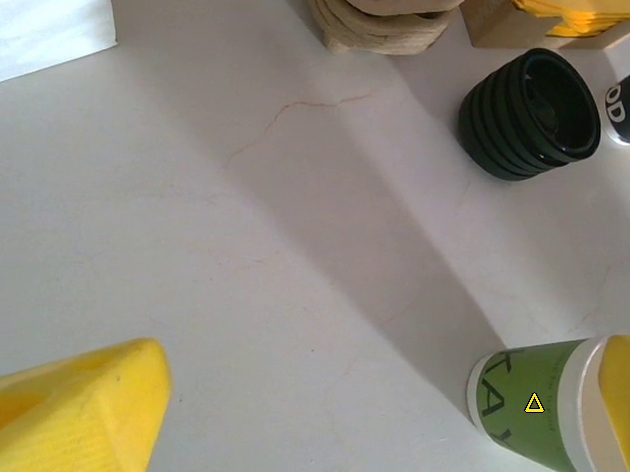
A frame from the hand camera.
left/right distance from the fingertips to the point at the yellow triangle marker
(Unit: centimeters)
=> Right: 8.7cm.
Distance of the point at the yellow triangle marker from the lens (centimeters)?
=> 25.8cm.
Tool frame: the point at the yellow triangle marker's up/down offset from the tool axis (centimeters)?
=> Down: 14.7cm.
